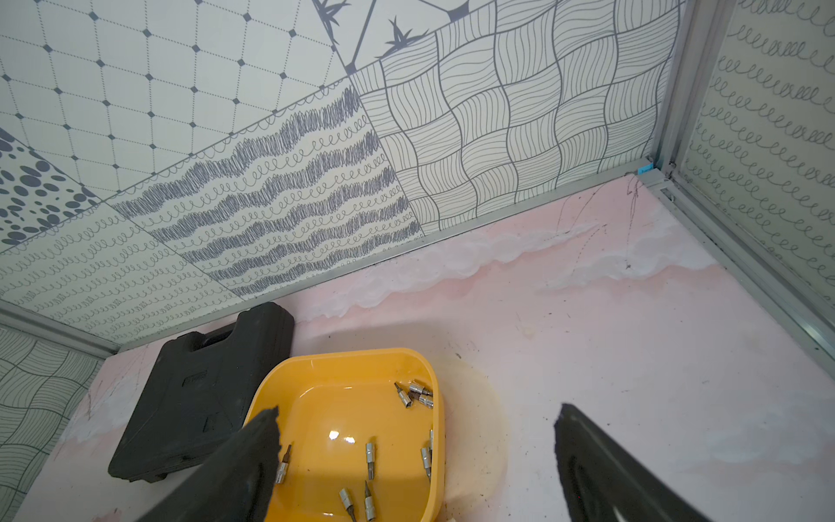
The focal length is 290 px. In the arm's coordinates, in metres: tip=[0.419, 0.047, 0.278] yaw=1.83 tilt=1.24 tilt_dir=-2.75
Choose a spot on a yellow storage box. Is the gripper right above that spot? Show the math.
Yellow storage box: at (335, 402)
Going straight down, the gripper lands at: (513, 506)
Gap right in the picture ≈ -0.209 m
Gap up in the picture ≈ 0.105 m
Picture right, in the arm's axes = (cos(yaw), sin(yaw)) = (cos(1.83), sin(1.83)) = (-0.256, 0.967)
Picture up, in the arm's axes = (-sin(yaw), cos(yaw)) = (-0.967, -0.256)
Move = gap right * picture right + gap up * picture up = -0.209 * (-0.256, 0.967) + 0.105 * (-0.967, -0.256) = (-0.048, -0.229) m
New position = tip + move = (0.419, 0.047) + (-0.048, -0.229) = (0.371, -0.182) m
Distance to move = sqrt((-0.048)^2 + (-0.229)^2) = 0.234 m
Lined up (within 0.02 m)? 0.234 >= 0.02, so no
